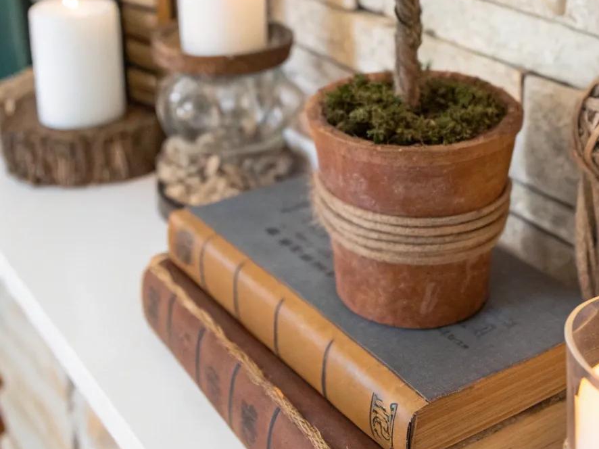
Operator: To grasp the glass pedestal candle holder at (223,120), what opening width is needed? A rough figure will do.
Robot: 11 cm.
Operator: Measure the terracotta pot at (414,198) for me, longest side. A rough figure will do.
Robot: 13 cm.
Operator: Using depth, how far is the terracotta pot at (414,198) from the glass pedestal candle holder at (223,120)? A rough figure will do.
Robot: 32 cm.
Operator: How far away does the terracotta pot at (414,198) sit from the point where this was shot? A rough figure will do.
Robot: 60 cm.
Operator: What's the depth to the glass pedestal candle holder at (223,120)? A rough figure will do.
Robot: 90 cm.
